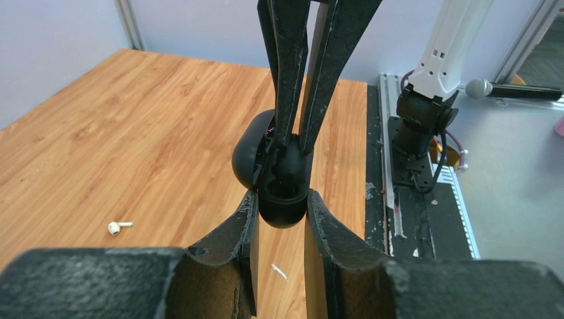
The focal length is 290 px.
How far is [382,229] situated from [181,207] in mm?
316

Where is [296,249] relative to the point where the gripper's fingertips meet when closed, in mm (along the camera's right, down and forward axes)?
(15, 107, 259)

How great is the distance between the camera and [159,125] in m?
0.587

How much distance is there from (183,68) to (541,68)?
11.132ft

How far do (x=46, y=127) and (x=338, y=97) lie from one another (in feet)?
2.045

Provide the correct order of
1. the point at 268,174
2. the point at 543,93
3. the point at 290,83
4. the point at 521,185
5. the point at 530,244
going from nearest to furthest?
the point at 290,83
the point at 268,174
the point at 530,244
the point at 521,185
the point at 543,93

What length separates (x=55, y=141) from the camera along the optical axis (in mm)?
537

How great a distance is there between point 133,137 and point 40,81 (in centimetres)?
26.7

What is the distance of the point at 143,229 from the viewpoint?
41.8cm

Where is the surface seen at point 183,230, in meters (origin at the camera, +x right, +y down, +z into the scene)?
(-0.151, 0.101, 0.420)

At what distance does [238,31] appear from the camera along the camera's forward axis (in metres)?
0.786

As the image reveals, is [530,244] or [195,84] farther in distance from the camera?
[195,84]

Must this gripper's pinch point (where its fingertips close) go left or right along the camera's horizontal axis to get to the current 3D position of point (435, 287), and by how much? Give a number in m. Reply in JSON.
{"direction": "right", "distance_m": 0.018}

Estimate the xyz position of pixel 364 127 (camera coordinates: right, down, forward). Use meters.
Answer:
(0.165, -0.075, 0.618)

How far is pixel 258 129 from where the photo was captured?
0.451ft

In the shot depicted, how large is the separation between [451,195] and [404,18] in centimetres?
45.0

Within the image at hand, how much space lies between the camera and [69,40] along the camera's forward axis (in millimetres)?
661

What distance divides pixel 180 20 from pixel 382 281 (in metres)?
0.912

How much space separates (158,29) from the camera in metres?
0.825

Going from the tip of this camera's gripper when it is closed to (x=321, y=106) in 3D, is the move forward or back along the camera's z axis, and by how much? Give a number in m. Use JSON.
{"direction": "back", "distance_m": 0.034}

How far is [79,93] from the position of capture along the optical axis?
65.4cm

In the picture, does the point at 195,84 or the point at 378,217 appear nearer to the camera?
the point at 378,217

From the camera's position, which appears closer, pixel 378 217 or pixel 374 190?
pixel 378 217

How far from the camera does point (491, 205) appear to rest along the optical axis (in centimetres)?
48.1

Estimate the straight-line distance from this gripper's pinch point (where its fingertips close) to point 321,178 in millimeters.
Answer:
363

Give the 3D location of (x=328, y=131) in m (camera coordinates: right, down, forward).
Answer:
(0.087, -0.064, 0.600)

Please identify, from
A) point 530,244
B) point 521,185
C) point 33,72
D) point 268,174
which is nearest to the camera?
point 268,174
